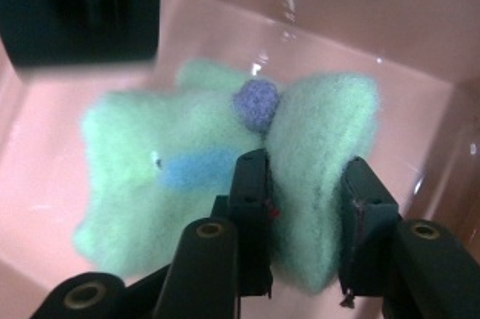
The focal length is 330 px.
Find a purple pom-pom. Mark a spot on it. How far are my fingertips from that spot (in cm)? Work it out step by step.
Where the fingertips would meet: at (295, 189), depth ≈ 11.4 cm
Purple pom-pom: at (256, 98), depth ≈ 9.5 cm
Forward = object depth - fingertip depth = 9.5 - 11.4 = -1.9 cm
Right of the fingertips ≈ -1.2 cm
Down from the fingertips ≈ -2.7 cm
Straight-line distance = sqrt(forward^2 + right^2 + down^2) = sqrt((-1.9)^2 + (-1.2)^2 + (-2.7)^2) = 3.5 cm
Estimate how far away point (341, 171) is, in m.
0.084
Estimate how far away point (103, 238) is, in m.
0.098
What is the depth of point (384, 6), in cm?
11.6
